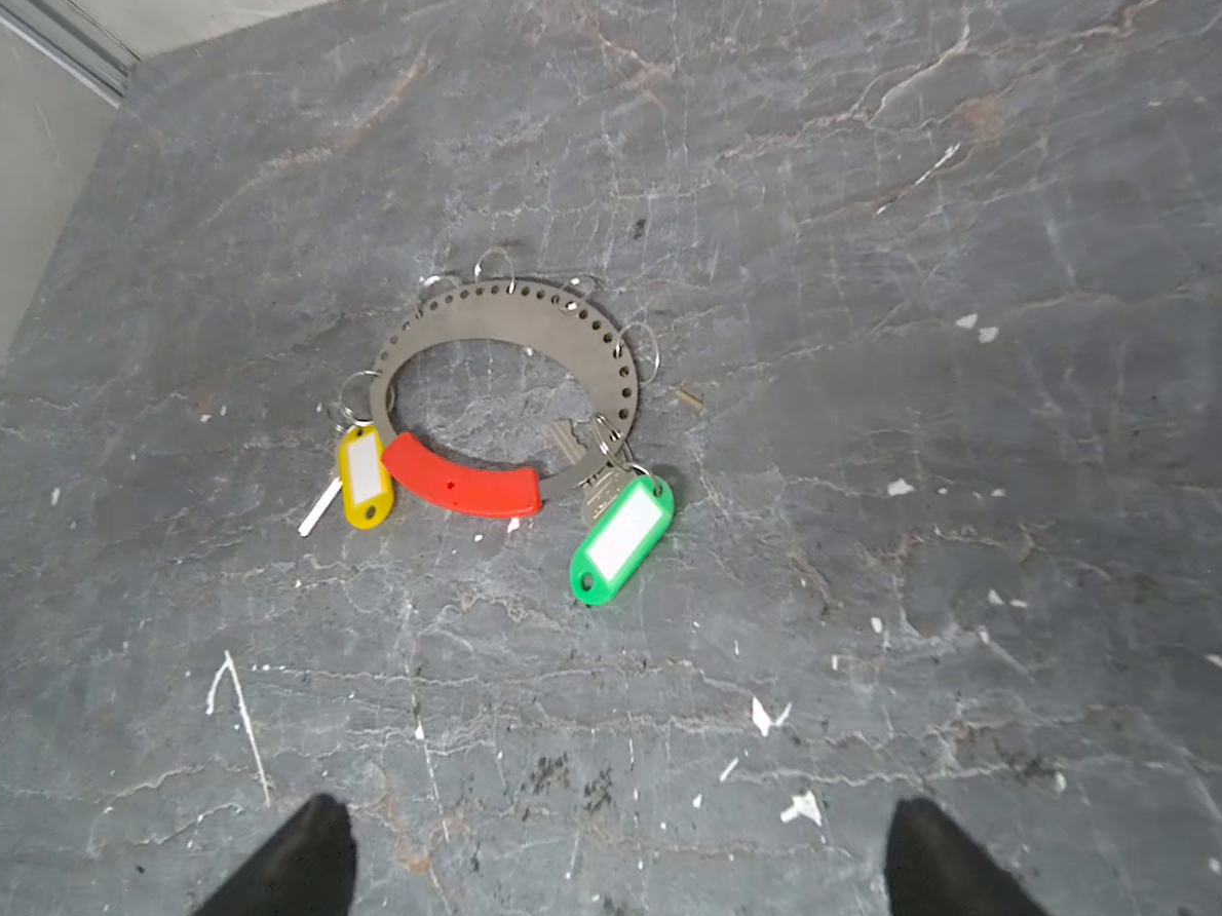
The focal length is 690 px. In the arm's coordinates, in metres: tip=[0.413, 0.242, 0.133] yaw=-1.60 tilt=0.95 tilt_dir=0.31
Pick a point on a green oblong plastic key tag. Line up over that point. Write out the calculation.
Green oblong plastic key tag: pixel (635, 521)
Spot straight below the gripper: (794, 789)
Error right in the image ≈ -0.044 m
Error up in the image ≈ 0.077 m
Image right, in the arm's axes = (cos(yaw), sin(yaw)) = (cos(-1.60), sin(-1.60)) = (-0.029, -1.000)
Image up, in the arm's axes = (-sin(yaw), cos(yaw)) = (1.000, -0.029)
Move = error right * image right + error up * image up = -0.044 * (-0.029, -1.000) + 0.077 * (1.000, -0.029) = (0.078, 0.042) m
Target = tip + move = (0.413, 0.242) + (0.078, 0.042) = (0.491, 0.284) m
Length of the move = sqrt(0.078^2 + 0.042^2) = 0.089 m
Already lined up (within 0.02 m)? 0.089 >= 0.02, so no
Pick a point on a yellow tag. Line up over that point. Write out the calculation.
Yellow tag: pixel (360, 452)
Spot straight below the gripper: (794, 789)
Error right in the image ≈ -0.176 m
Error up in the image ≈ 0.124 m
Image right, in the arm's axes = (cos(yaw), sin(yaw)) = (cos(-1.60), sin(-1.60)) = (-0.029, -1.000)
Image up, in the arm's axes = (-sin(yaw), cos(yaw)) = (1.000, -0.029)
Move = error right * image right + error up * image up = -0.176 * (-0.029, -1.000) + 0.124 * (1.000, -0.029) = (0.129, 0.172) m
Target = tip + move = (0.413, 0.242) + (0.129, 0.172) = (0.542, 0.414) m
Length of the move = sqrt(0.129^2 + 0.172^2) = 0.215 m
Already lined up (within 0.02 m)? 0.215 >= 0.02, so no
